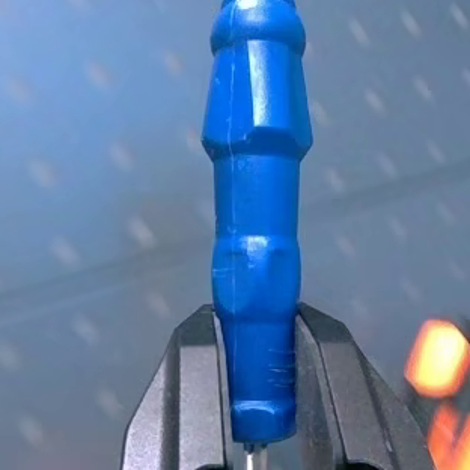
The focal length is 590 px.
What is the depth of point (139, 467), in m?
0.085
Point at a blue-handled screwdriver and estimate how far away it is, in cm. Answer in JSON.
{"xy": [256, 216], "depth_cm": 11.9}
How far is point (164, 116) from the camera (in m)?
0.189
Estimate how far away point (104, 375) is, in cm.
18.3
